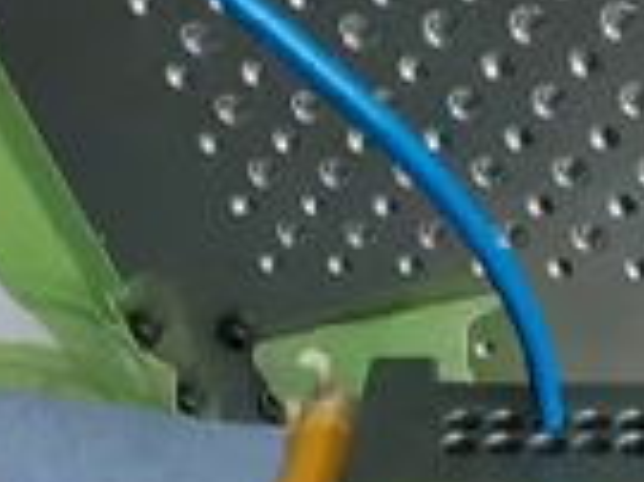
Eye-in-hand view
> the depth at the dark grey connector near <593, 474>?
12.2 cm, roughly.
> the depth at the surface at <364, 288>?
37.8 cm, roughly.
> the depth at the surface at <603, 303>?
34.8 cm, roughly.
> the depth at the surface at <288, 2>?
31.9 cm, roughly.
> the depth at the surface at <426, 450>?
12.8 cm, roughly.
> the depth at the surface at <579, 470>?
12.3 cm, roughly.
